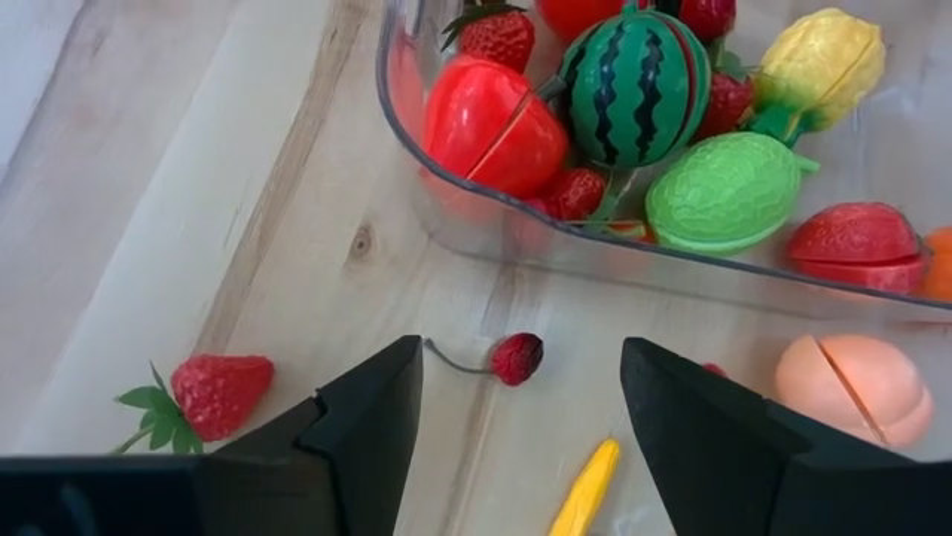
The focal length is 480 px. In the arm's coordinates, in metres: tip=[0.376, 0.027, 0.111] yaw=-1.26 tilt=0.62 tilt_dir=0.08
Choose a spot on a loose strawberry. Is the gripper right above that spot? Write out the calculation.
Loose strawberry: at (220, 390)
Going straight down, the gripper lands at: (466, 375)
Offset right in the image ~ -0.090 m
Offset up in the image ~ -0.007 m
Image right, in the arm's axes = (cos(yaw), sin(yaw)) = (cos(-1.26), sin(-1.26)) = (0.306, -0.952)
Image up, in the arm's axes = (-sin(yaw), cos(yaw)) = (0.952, 0.306)
Move = offset right * image right + offset up * image up = -0.090 * (0.306, -0.952) + (-0.007) * (0.952, 0.306) = (-0.034, 0.084) m
Target = tip + move = (0.376, 0.027) + (-0.034, 0.084) = (0.342, 0.111) m
Length of the move = sqrt((-0.034)**2 + 0.084**2) = 0.091 m
Lined up (within 0.02 m)? 0.091 >= 0.02, so no
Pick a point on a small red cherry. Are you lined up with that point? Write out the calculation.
Small red cherry: at (518, 358)
Going straight down, the gripper lands at: (466, 375)
Offset right in the image ~ 0.020 m
Offset up in the image ~ 0.006 m
Image right, in the arm's axes = (cos(yaw), sin(yaw)) = (cos(-1.26), sin(-1.26)) = (0.306, -0.952)
Image up, in the arm's axes = (-sin(yaw), cos(yaw)) = (0.952, 0.306)
Move = offset right * image right + offset up * image up = 0.020 * (0.306, -0.952) + 0.006 * (0.952, 0.306) = (0.012, -0.017) m
Target = tip + move = (0.376, 0.027) + (0.012, -0.017) = (0.388, 0.010) m
Length of the move = sqrt(0.012**2 + (-0.017)**2) = 0.021 m
Lined up (within 0.02 m)? 0.021 >= 0.02, so no
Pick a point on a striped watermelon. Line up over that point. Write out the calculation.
Striped watermelon: at (634, 90)
Going straight down, the gripper lands at: (466, 375)
Offset right in the image ~ 0.053 m
Offset up in the image ~ 0.100 m
Image right, in the arm's axes = (cos(yaw), sin(yaw)) = (cos(-1.26), sin(-1.26)) = (0.306, -0.952)
Image up, in the arm's axes = (-sin(yaw), cos(yaw)) = (0.952, 0.306)
Move = offset right * image right + offset up * image up = 0.053 * (0.306, -0.952) + 0.100 * (0.952, 0.306) = (0.111, -0.020) m
Target = tip + move = (0.376, 0.027) + (0.111, -0.020) = (0.487, 0.007) m
Length of the move = sqrt(0.111**2 + (-0.020)**2) = 0.113 m
Lined up to begin with (within 0.02 m)? 0.113 >= 0.02, so no
